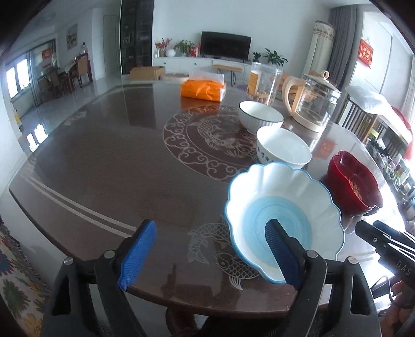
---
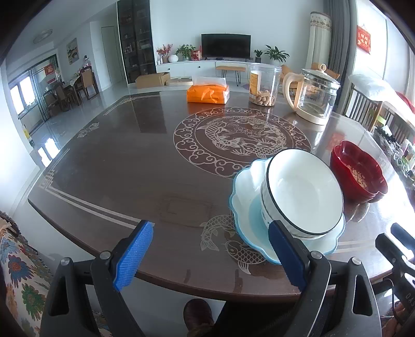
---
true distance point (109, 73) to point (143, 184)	472 centimetres
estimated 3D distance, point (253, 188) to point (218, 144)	16 centimetres
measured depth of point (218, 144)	36 centimetres
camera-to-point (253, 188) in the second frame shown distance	25 centimetres
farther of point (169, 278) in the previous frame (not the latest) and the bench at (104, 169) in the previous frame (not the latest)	The bench at (104, 169) in the previous frame (not the latest)
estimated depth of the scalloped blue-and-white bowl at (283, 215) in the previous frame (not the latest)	22 centimetres
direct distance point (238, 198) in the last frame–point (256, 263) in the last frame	9 centimetres
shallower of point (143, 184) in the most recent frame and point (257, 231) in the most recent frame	Point (257, 231) in the most recent frame
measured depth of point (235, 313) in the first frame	13 centimetres
